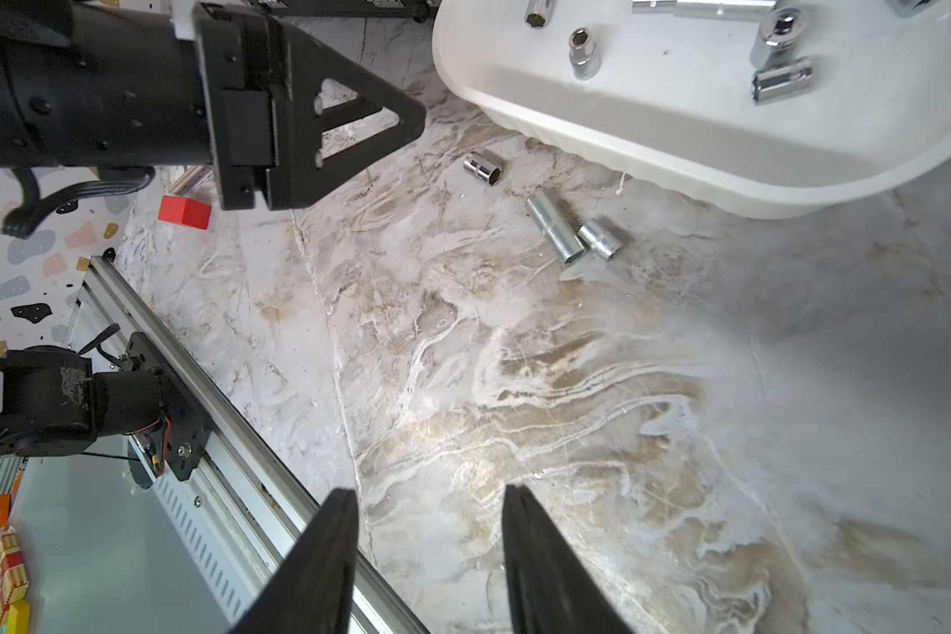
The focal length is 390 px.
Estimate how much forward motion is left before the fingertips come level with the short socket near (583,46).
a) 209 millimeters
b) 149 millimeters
a

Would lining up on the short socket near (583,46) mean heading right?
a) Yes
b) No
a

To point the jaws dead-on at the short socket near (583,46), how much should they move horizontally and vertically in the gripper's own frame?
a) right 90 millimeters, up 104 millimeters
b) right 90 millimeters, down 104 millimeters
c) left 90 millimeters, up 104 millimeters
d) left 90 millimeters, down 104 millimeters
a

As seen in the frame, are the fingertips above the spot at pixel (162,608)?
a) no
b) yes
b

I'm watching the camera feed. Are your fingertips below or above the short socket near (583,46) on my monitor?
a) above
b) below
b

